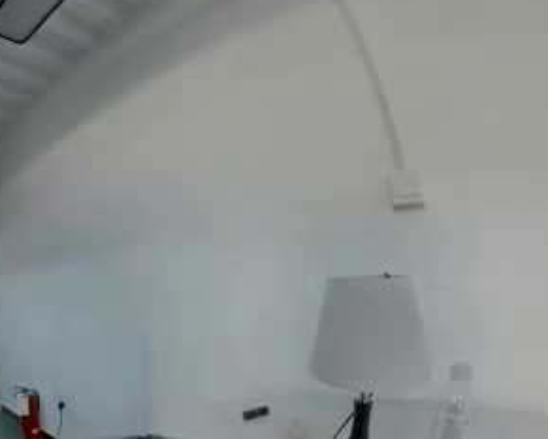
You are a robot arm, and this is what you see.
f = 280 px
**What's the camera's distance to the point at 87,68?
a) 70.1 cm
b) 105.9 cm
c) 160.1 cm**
c

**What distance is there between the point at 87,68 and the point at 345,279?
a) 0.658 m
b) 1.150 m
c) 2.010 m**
c

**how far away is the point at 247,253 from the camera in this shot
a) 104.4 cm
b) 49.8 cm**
a

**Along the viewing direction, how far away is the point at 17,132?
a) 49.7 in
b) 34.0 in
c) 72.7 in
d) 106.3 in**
c

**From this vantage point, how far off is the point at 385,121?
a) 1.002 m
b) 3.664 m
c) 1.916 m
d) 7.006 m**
a

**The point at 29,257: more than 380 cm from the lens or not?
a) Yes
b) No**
b

